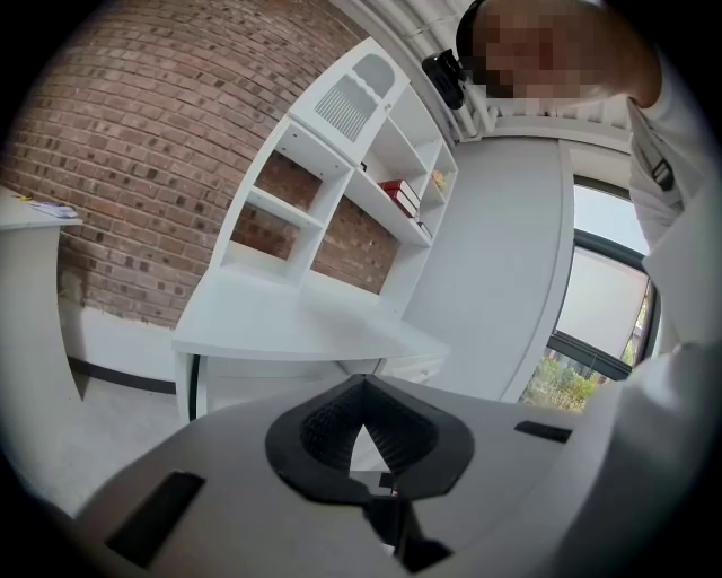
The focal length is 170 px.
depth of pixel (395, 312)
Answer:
around 112.4 centimeters
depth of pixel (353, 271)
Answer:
around 110.6 centimeters
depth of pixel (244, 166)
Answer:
around 54.5 centimeters
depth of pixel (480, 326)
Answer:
around 96.9 centimeters
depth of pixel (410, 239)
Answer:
around 109.7 centimeters
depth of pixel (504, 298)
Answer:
around 90.9 centimeters
